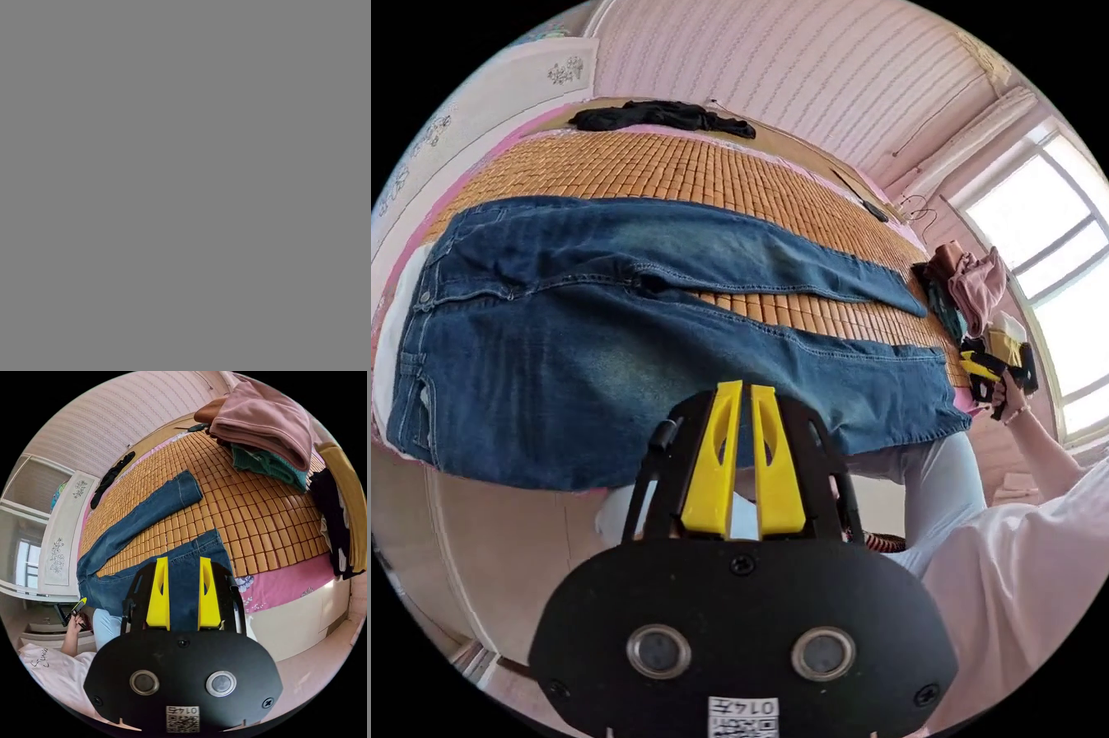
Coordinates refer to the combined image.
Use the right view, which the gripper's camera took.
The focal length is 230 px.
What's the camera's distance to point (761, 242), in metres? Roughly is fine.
0.40m
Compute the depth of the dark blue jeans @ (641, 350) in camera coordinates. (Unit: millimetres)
224mm
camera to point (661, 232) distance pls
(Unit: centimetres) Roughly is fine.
31cm
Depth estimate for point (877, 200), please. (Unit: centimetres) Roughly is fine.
105cm
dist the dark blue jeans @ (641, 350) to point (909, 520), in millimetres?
563mm
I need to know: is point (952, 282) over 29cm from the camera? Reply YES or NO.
YES
